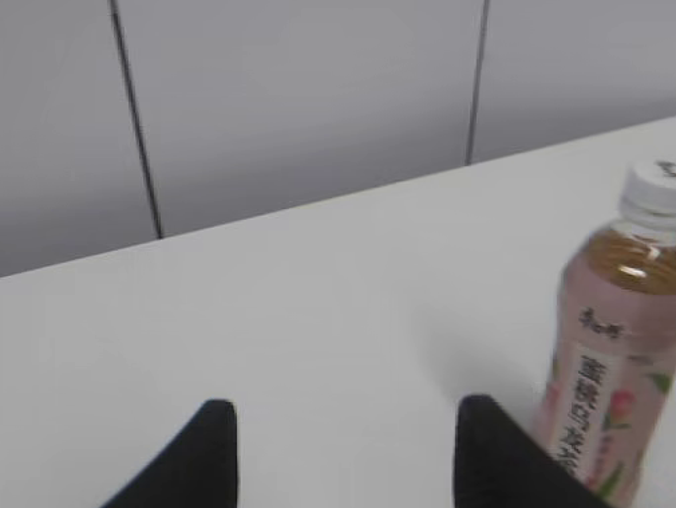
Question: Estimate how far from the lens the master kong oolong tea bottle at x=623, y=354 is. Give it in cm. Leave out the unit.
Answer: 30

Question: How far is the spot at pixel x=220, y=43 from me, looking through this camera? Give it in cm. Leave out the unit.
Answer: 66

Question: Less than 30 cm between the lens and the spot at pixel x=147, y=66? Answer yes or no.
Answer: no

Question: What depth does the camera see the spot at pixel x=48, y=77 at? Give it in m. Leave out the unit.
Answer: 0.62

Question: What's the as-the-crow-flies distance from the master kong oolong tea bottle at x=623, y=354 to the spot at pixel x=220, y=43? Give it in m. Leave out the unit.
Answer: 0.51

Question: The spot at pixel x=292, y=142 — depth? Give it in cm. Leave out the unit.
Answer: 75

